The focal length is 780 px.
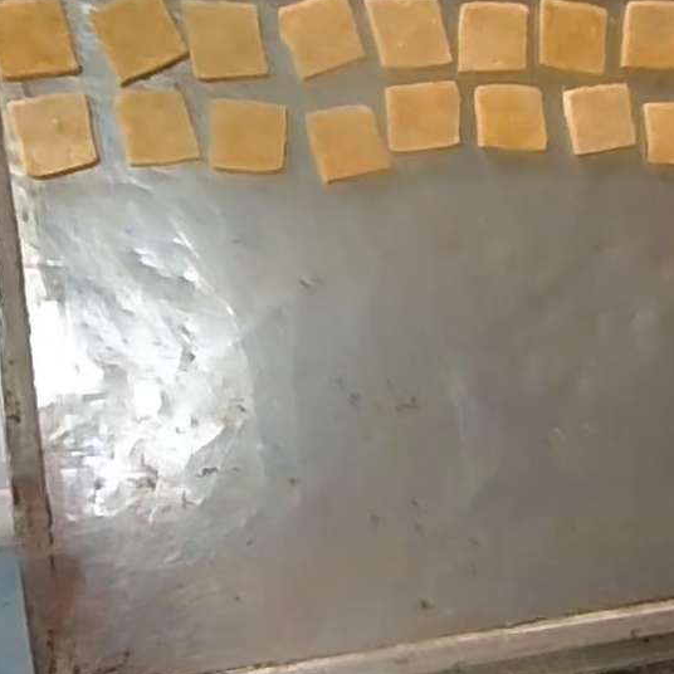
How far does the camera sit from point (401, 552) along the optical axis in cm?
35.2

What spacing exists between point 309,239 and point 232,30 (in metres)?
0.099

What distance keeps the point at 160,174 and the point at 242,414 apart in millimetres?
115

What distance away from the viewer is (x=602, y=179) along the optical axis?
1.287 feet

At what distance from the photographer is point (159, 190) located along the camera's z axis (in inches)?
15.02

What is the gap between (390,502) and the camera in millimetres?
357

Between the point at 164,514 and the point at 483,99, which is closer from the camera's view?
the point at 164,514

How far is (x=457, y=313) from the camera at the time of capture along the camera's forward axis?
373mm

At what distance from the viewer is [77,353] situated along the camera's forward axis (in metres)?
0.364

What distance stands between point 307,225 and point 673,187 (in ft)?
0.607

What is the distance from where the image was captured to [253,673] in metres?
0.341

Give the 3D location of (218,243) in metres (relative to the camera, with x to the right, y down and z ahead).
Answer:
(-0.053, -0.040, 0.377)

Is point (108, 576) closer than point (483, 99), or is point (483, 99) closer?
point (108, 576)

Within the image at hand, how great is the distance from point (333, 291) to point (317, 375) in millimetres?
41

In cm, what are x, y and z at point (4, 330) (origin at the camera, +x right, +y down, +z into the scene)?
(-14.2, 0.0, 36.1)

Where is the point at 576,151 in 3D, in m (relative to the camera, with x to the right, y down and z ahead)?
(0.120, -0.090, 0.393)

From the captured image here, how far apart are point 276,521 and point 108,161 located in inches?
7.02

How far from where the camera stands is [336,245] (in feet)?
1.240

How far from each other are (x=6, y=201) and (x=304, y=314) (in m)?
0.136

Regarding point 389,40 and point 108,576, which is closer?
point 108,576

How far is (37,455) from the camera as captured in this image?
13.91 inches
